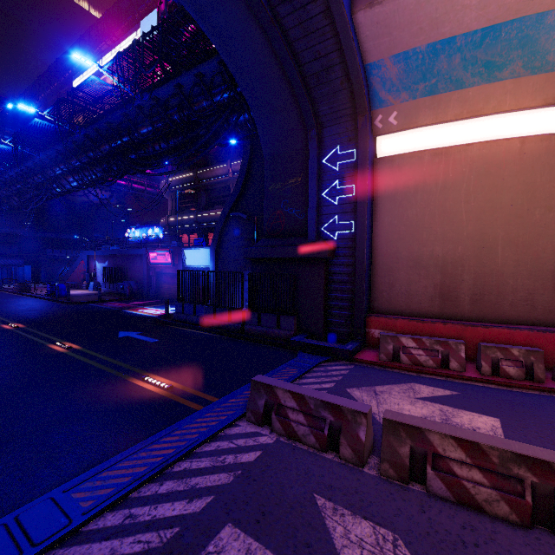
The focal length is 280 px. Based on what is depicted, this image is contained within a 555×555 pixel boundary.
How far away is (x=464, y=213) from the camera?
9.95m

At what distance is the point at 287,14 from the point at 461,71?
5919 millimetres

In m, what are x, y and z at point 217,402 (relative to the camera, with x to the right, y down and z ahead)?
(-1.41, 2.94, 6.51)

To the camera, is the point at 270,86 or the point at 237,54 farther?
the point at 270,86

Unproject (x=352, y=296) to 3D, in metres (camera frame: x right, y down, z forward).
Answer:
(3.04, 0.76, 11.25)

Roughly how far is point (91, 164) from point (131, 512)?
2607cm

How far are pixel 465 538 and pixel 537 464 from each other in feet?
4.37

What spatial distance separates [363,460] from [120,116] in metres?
20.9

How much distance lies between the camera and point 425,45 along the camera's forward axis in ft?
29.0

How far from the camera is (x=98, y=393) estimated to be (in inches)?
278

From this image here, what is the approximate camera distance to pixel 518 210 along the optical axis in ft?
30.7

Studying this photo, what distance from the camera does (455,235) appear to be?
1007 centimetres

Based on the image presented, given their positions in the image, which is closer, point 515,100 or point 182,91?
point 515,100

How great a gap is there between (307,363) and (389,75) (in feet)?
34.3

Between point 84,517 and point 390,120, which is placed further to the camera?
point 390,120

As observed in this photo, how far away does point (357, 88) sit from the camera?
390 inches

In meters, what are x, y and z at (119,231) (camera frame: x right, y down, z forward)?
(-29.41, -8.62, 51.56)

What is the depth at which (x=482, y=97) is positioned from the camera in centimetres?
920

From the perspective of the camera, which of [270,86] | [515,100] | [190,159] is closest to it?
[515,100]

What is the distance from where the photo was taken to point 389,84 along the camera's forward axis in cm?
998

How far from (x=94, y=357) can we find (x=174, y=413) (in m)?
5.46

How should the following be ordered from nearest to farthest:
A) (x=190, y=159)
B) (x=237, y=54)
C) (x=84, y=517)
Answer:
(x=84, y=517), (x=237, y=54), (x=190, y=159)

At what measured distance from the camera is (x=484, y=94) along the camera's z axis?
9.16 m
